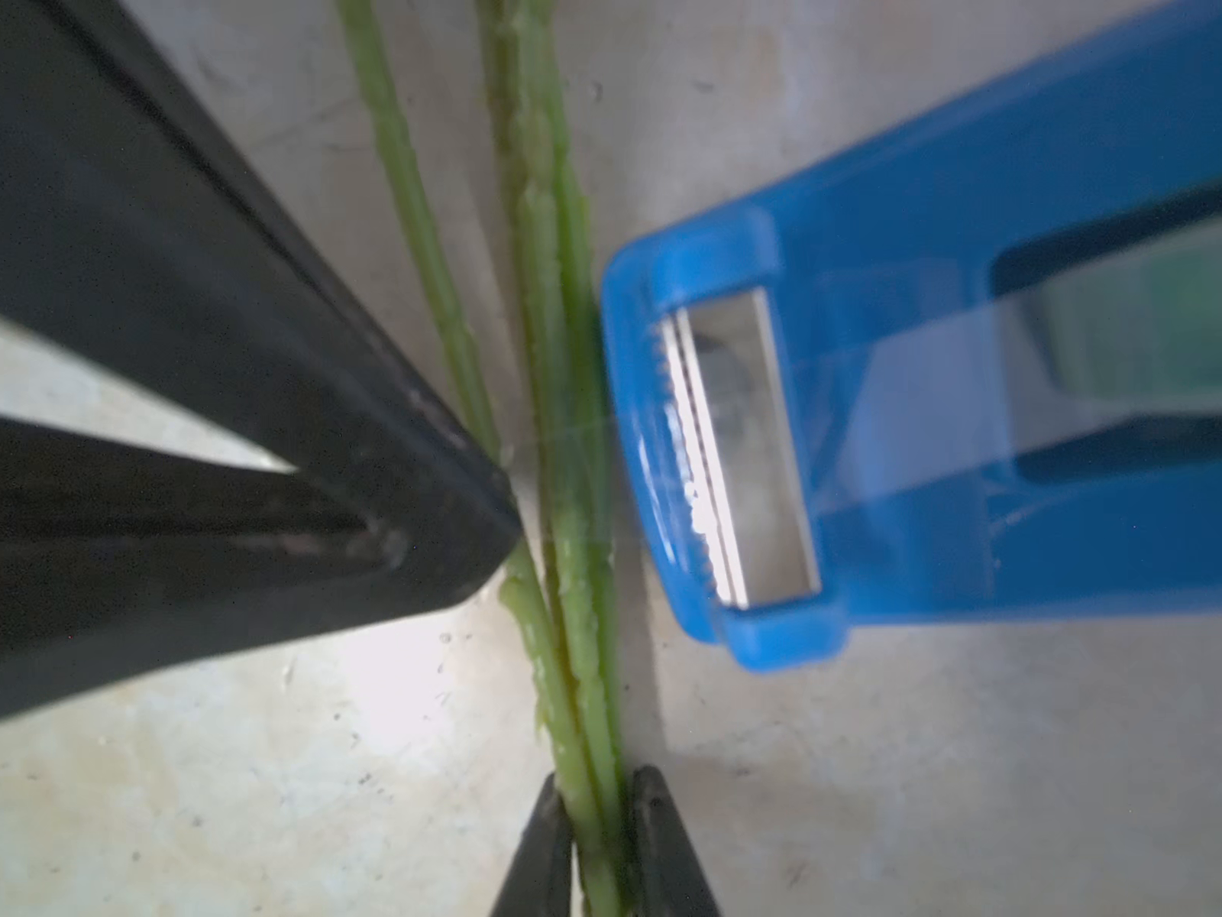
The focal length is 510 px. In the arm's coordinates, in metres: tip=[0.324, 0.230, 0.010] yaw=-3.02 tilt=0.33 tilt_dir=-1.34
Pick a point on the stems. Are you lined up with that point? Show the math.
Stems: at (544, 263)
Going straight down, the gripper lands at: (611, 766)
Offset right in the image ≈ -0.010 m
Offset up in the image ≈ 0.082 m
Image right, in the arm's axes = (cos(yaw), sin(yaw)) = (cos(-3.02), sin(-3.02)) = (-0.993, -0.121)
Image up, in the arm's axes = (-sin(yaw), cos(yaw)) = (0.121, -0.993)
Move = offset right × image right + offset up × image up = -0.010 × (-0.993, -0.121) + 0.082 × (0.121, -0.993) = (0.020, -0.080) m
Goal = tip + move = (0.324, 0.230) + (0.020, -0.080) = (0.344, 0.150) m
Distance to move = √(0.020² + (-0.080)²) = 0.082 m
Lined up (within 0.02 m)? 0.082 ≥ 0.02, so no
